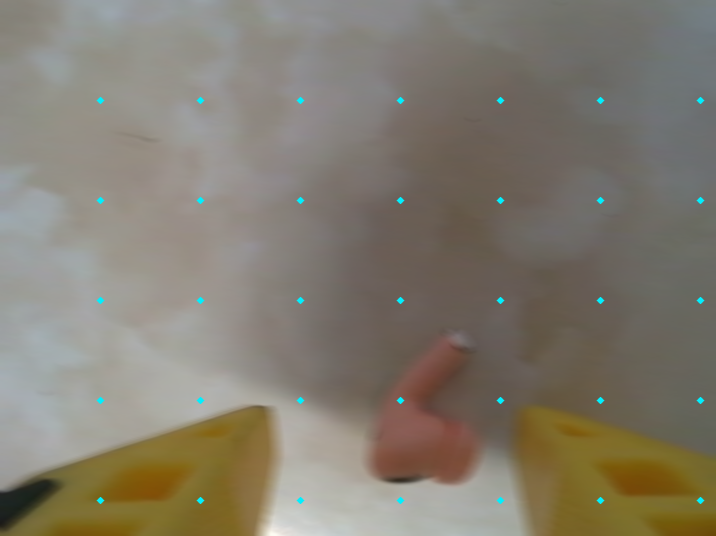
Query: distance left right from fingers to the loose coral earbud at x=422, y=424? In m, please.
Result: Right: 0.006 m.
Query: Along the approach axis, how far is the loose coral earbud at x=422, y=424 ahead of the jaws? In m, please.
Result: 0.005 m.
